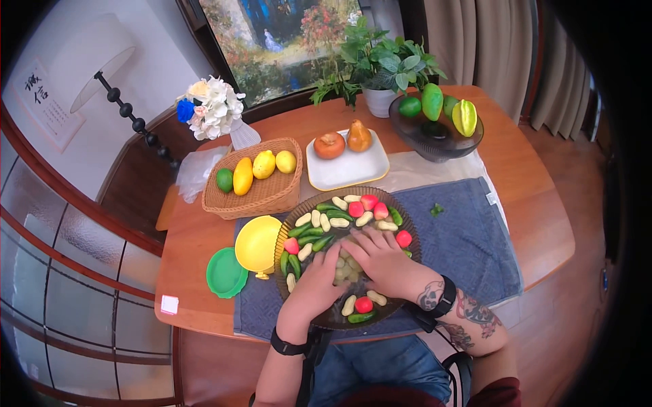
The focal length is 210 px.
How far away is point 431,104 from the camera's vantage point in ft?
1.358

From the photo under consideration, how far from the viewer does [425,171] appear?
461 mm

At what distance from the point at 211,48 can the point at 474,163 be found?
106.3 centimetres

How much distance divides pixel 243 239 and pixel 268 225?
6.8 cm

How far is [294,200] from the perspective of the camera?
0.482 meters

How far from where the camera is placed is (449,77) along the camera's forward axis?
688 mm

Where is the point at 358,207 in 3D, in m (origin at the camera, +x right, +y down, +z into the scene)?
(0.109, -0.007, 0.389)

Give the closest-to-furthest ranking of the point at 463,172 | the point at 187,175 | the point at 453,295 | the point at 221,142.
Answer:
1. the point at 453,295
2. the point at 463,172
3. the point at 187,175
4. the point at 221,142

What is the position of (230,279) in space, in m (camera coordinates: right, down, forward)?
(-0.175, 0.169, 0.476)

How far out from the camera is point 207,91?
433mm

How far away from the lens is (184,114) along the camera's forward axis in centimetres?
43.6

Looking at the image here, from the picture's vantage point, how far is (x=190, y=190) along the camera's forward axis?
0.664 metres

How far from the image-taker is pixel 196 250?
1.824 feet

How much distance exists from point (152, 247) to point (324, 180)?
128.5 cm

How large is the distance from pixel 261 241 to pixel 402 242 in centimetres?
29.7

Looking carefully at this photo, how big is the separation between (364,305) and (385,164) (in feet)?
1.064

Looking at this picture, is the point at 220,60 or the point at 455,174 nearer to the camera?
the point at 455,174

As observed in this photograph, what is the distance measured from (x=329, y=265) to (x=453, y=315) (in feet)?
0.733

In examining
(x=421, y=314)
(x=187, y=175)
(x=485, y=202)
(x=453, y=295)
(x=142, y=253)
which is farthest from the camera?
(x=142, y=253)

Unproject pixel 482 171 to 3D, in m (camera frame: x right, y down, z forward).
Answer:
(0.480, -0.104, 0.389)

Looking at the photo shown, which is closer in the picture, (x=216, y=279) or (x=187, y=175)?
(x=216, y=279)

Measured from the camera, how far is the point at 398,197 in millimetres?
449
